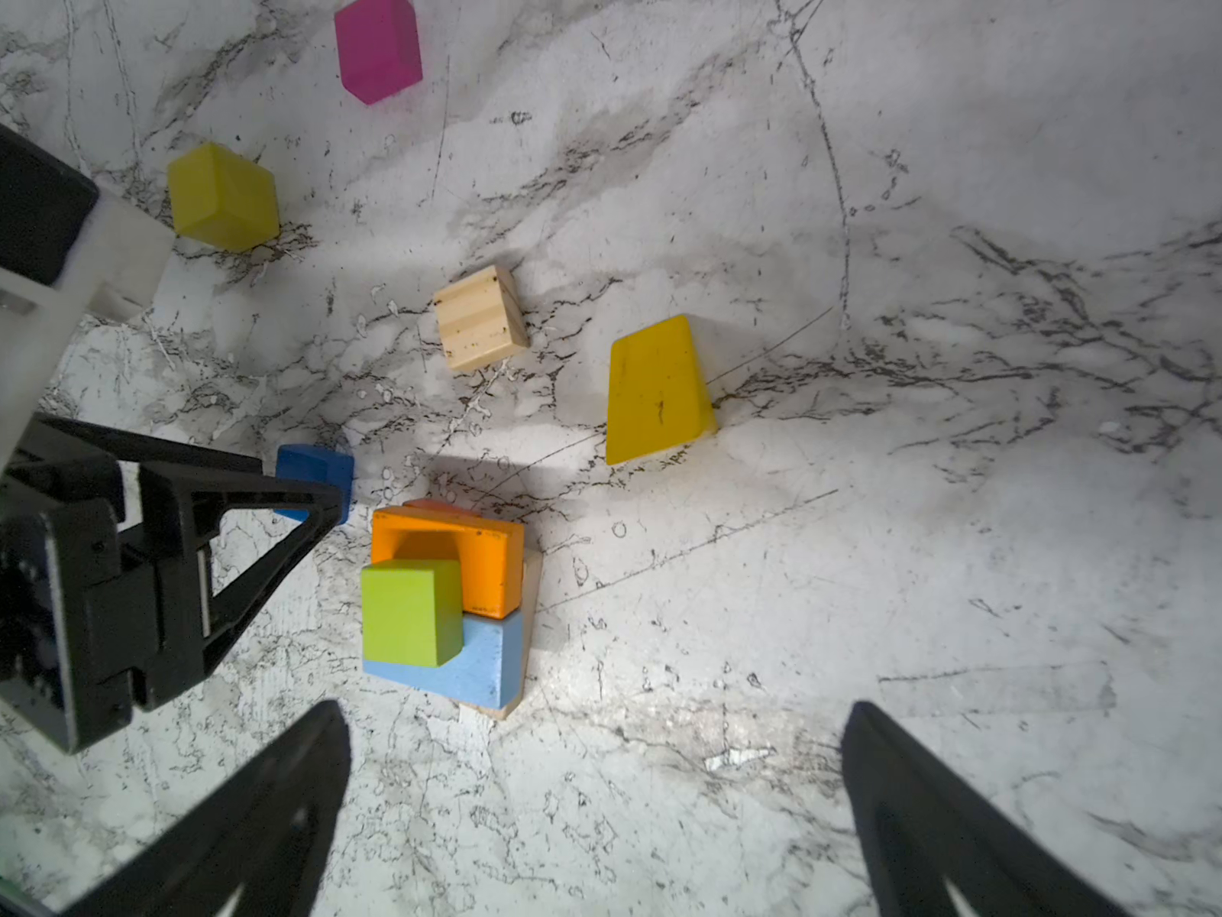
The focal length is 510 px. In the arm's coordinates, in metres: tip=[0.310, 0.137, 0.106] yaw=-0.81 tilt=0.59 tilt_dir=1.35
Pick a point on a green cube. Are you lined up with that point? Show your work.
Green cube: at (411, 612)
Where the gripper would land: (685, 596)
Error right in the image ≈ -0.082 m
Error up in the image ≈ -0.001 m
Image right, in the arm's axes = (cos(yaw), sin(yaw)) = (cos(-0.81), sin(-0.81)) = (0.689, -0.724)
Image up, in the arm's axes = (-sin(yaw), cos(yaw)) = (0.724, 0.689)
Move = error right × image right + error up × image up = -0.082 × (0.689, -0.724) + (-0.001) × (0.724, 0.689) = (-0.057, 0.059) m
Goal = tip + move = (0.310, 0.137) + (-0.057, 0.059) = (0.253, 0.196) m
Length of the move = √((-0.057)² + 0.059²) = 0.082 m
Lined up (within 0.02 m)? 0.082 ≥ 0.02, so no
